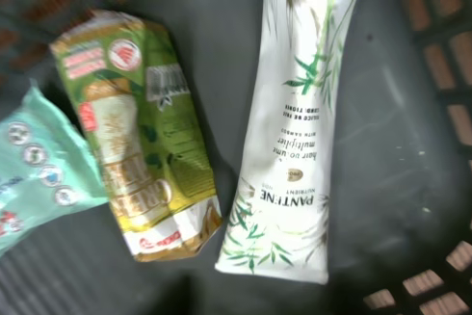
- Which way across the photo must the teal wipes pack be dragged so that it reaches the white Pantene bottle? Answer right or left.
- right
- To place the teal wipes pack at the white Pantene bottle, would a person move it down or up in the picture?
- down
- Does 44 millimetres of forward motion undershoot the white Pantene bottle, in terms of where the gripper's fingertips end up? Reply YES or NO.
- YES
